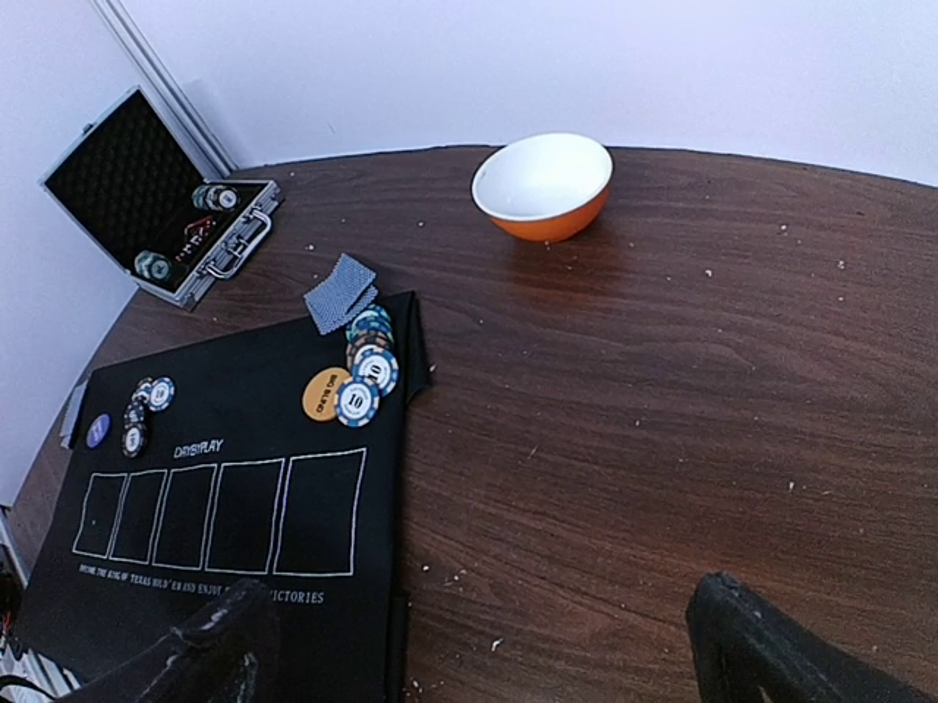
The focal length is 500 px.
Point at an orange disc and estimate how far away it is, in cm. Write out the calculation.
Location: (320, 388)
Opposite edges: (314, 420), (332, 368)
Apparent size = √((332 - 314)² + (420 - 368)²) = 55 px
Physical size ≈ 4.6 cm
Depth = focal length · physical size / apparent size = 500 · 4.6 / 55 = 41.8 cm
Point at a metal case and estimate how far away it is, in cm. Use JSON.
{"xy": [125, 182], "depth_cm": 58.7}
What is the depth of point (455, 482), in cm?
32.0
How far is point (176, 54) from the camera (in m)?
0.601
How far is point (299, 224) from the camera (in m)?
0.573
